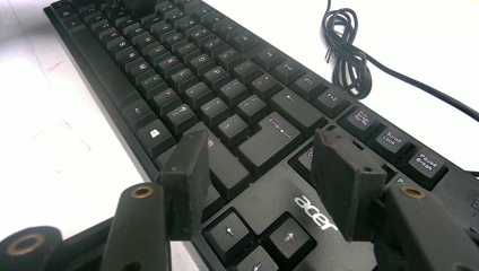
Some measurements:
- Give me the signed offset of the Ctrl key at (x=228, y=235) from the camera along each of the axes x right, y down, z forward, in centimetres.
= (-0.5, 4.5, 11.0)
